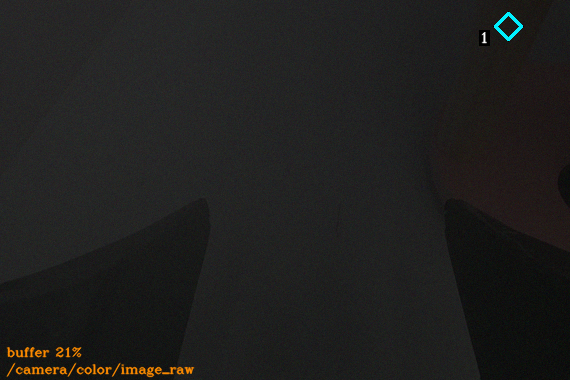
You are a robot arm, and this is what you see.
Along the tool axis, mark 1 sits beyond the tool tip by 2.9 in.
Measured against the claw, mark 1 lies right.
